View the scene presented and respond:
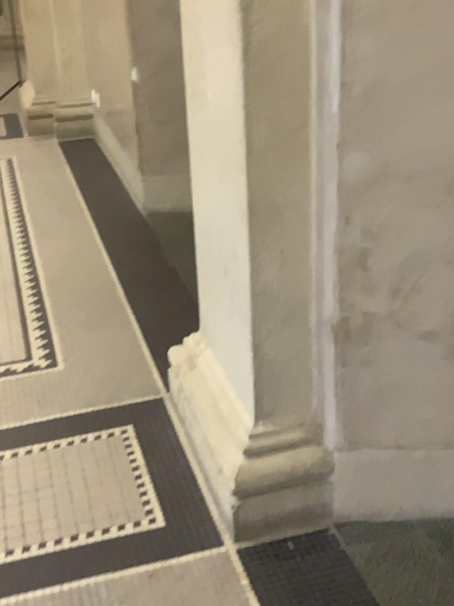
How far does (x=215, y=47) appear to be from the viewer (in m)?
1.96

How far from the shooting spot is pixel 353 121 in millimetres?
1843

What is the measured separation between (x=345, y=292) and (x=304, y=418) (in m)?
0.38

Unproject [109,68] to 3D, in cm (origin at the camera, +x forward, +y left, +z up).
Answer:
(467, 64, 128)

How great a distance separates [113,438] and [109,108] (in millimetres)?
2633

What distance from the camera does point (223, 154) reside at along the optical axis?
2030 millimetres

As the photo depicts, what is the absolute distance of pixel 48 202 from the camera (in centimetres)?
474

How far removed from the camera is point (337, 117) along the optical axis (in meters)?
1.84

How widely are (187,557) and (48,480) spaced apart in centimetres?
52

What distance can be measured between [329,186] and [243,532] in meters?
0.89

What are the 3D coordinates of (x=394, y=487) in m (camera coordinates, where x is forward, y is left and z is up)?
(2.25, -0.43, -0.47)

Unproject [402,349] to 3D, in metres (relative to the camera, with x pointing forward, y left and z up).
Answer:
(2.08, -0.42, -0.11)

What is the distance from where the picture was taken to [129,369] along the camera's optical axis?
3.05m

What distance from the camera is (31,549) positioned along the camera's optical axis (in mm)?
2234

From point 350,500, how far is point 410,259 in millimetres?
667

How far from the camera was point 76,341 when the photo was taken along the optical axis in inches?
128

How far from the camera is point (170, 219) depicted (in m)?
4.37
